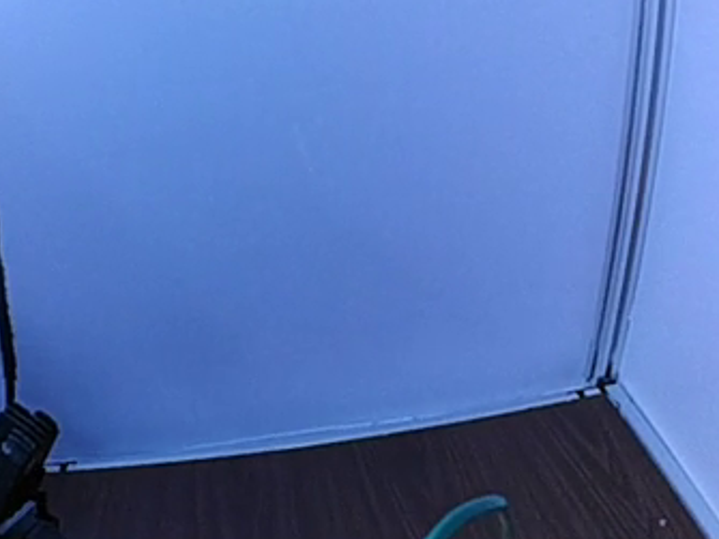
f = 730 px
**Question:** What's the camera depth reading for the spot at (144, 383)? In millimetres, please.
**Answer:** 762 mm

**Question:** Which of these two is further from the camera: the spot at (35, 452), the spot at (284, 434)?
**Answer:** the spot at (284, 434)

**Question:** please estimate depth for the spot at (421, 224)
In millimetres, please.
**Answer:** 731 mm

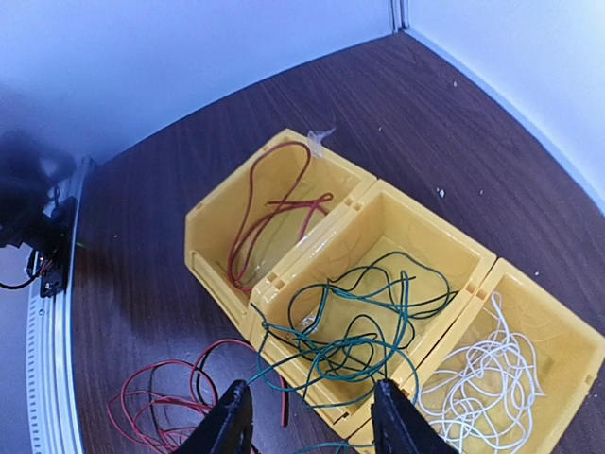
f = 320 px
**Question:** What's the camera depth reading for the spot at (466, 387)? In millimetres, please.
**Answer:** 229 mm

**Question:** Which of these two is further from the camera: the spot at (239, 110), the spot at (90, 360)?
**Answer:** the spot at (239, 110)

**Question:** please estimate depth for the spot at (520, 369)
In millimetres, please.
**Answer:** 220 mm

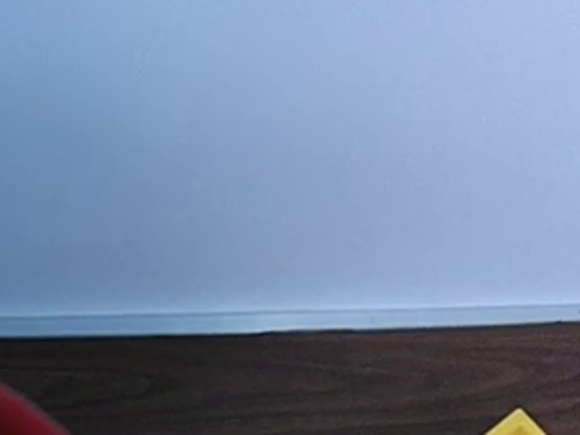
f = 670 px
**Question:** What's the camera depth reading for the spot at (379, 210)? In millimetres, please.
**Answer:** 527 mm

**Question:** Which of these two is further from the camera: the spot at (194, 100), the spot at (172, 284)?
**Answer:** the spot at (172, 284)

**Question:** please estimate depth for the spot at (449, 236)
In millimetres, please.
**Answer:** 560 mm

